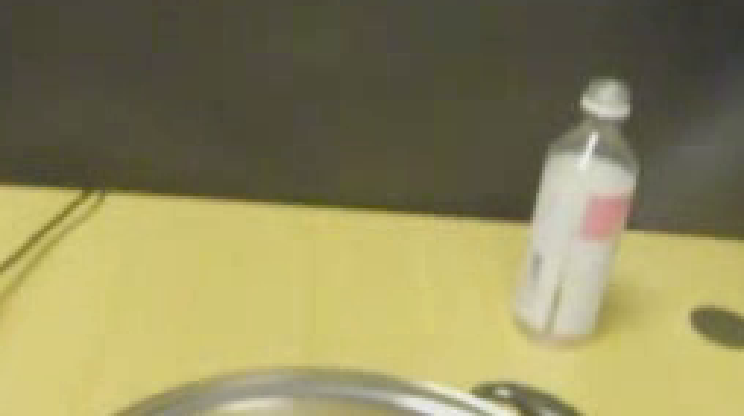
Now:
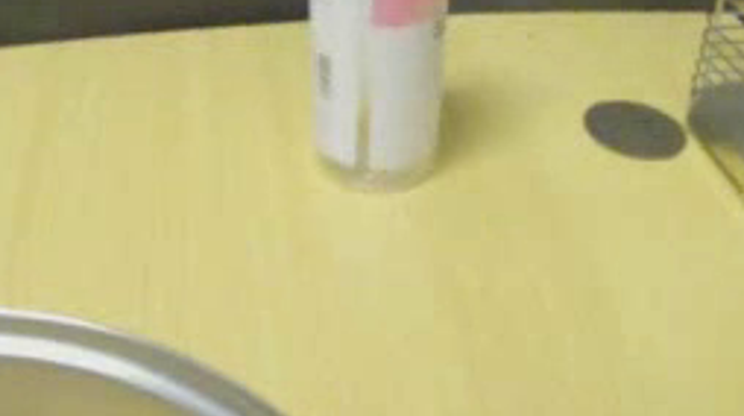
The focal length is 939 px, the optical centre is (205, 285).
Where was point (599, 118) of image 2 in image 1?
[699, 316]
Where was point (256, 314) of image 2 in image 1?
out of view
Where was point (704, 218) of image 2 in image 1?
out of view
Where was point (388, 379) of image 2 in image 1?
out of view
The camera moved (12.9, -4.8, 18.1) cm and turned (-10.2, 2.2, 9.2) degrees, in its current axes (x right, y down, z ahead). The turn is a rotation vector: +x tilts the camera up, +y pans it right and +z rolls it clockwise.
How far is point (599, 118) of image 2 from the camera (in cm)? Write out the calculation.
Match in image 1: (699, 316)
Lens distortion: too large to triangulate
Depth ≈ 46.5 cm
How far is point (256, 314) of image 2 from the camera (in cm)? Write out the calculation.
Match in image 1: out of view, so can't triangulate
Depth ≈ 37.6 cm
